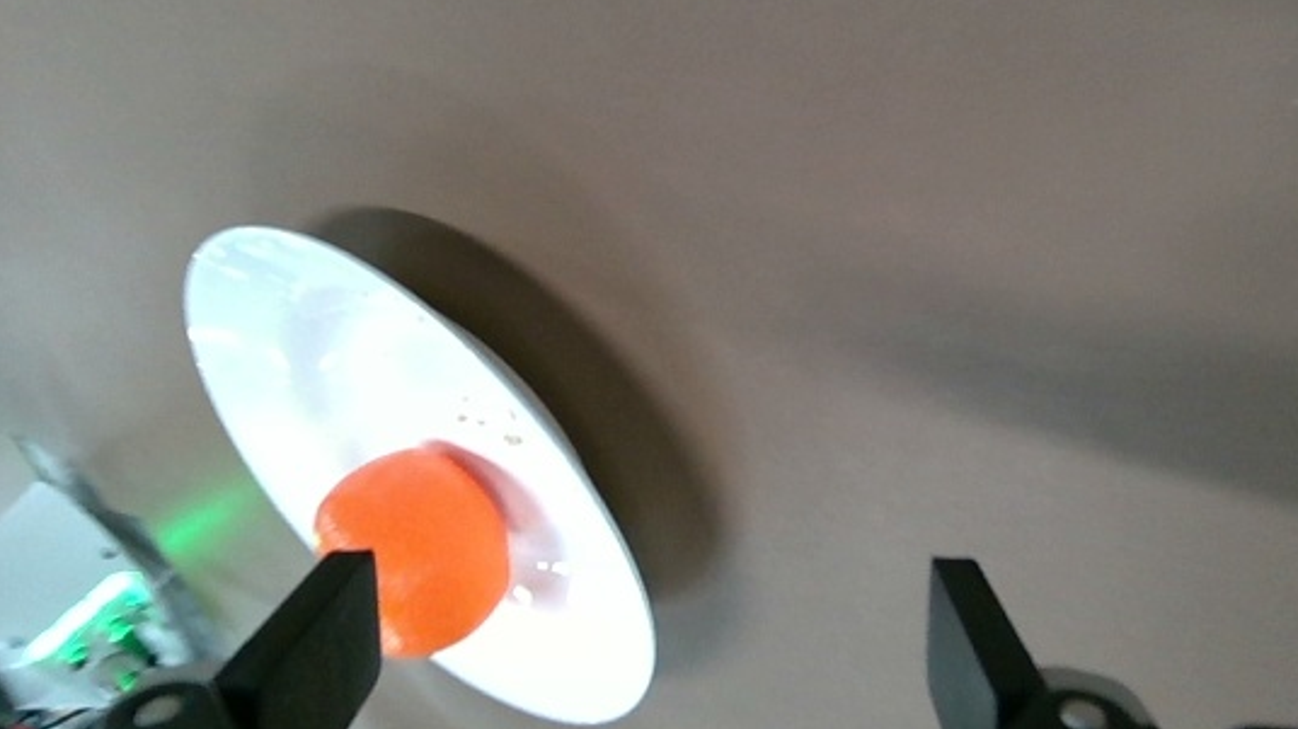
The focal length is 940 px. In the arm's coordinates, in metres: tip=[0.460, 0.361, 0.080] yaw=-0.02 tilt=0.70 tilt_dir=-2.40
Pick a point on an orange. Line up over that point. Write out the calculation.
Orange: at (412, 509)
Spot straight below the gripper: (860, 314)
Offset right in the picture ≈ -0.145 m
Offset up in the picture ≈ -0.119 m
Picture right, in the arm's axes = (cos(yaw), sin(yaw)) = (cos(-0.02), sin(-0.02)) = (1.000, -0.020)
Picture up, in the arm's axes = (-sin(yaw), cos(yaw)) = (0.020, 1.000)
Move = offset right × picture right + offset up × picture up = -0.145 × (1.000, -0.020) + (-0.119) × (0.020, 1.000) = (-0.147, -0.116) m
Goal = tip + move = (0.460, 0.361) + (-0.147, -0.116) = (0.313, 0.245) m
Length of the move = √((-0.147)² + (-0.116)²) = 0.187 m
Lined up before the move (within 0.02 m)? 0.187 ≥ 0.02, so no
